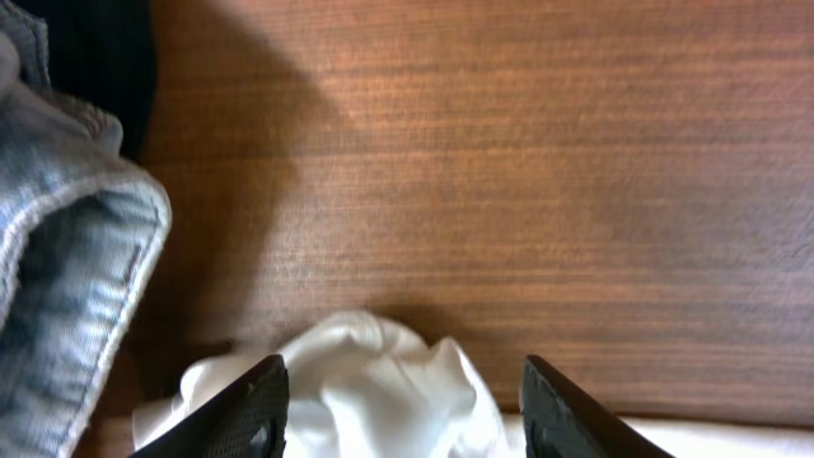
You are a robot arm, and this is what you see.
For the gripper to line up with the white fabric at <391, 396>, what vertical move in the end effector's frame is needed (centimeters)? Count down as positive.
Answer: +3.6
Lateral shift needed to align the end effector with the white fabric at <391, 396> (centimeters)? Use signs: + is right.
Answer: -0.4
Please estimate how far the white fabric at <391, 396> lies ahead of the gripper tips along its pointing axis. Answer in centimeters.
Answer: 2.6
